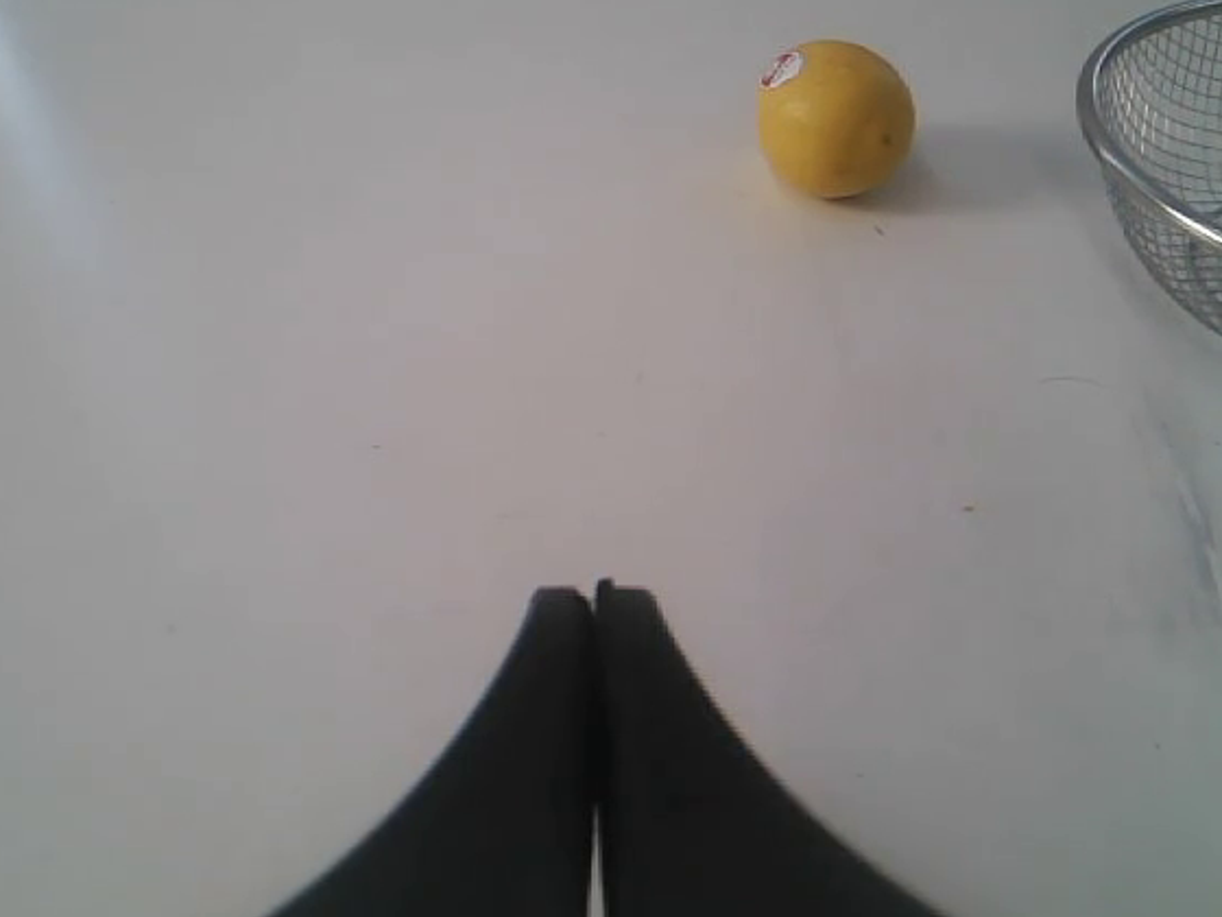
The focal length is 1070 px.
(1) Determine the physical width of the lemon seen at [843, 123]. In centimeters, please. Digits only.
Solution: 5.6
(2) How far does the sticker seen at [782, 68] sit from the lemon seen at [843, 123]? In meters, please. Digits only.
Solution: 0.035
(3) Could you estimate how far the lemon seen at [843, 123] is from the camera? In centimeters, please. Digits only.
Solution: 38.2
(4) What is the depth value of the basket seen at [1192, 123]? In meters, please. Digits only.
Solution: 0.400
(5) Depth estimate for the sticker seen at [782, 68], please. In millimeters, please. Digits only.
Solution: 399
